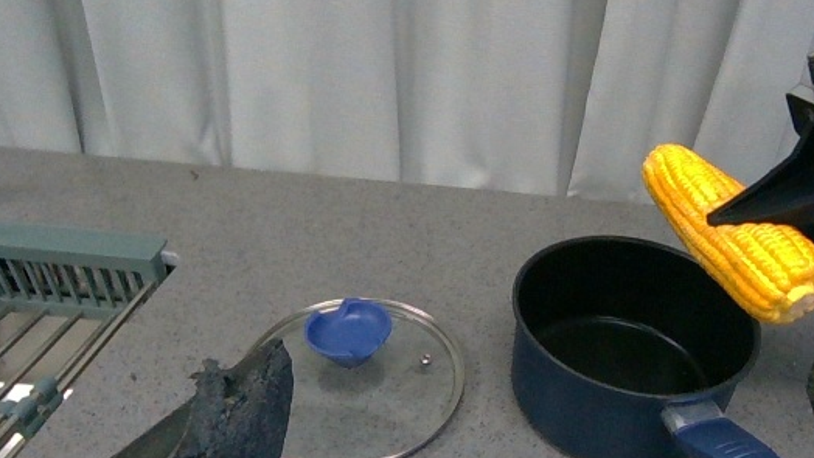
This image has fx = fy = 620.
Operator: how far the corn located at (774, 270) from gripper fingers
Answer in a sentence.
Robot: Measured at the fingertips, my distance to the corn is 0.249 metres.
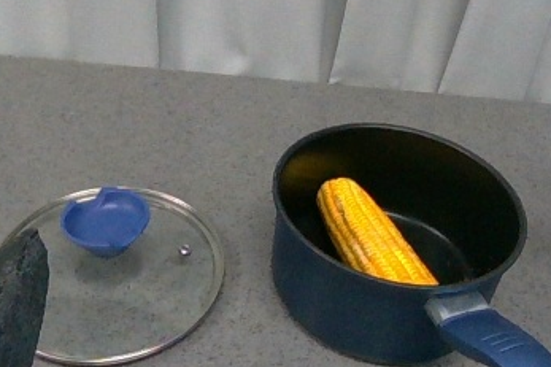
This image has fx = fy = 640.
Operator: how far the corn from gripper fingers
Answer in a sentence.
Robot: Measured at the fingertips, my distance to the corn is 0.340 metres.
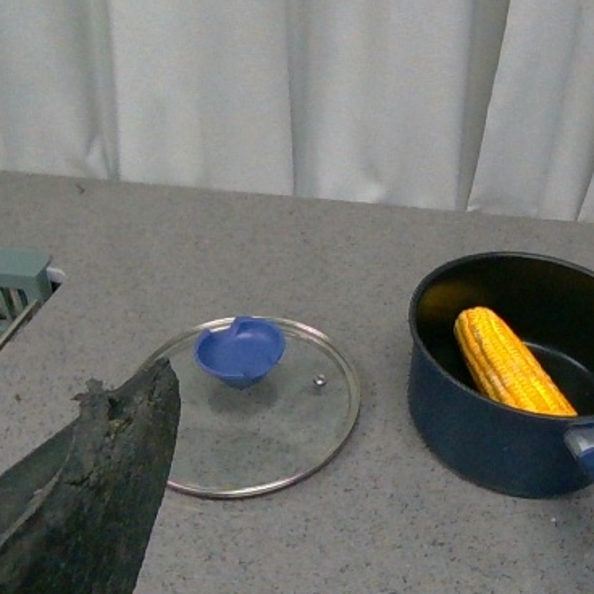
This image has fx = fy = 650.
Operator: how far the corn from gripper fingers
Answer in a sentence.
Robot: Measured at the fingertips, my distance to the corn is 0.340 metres.
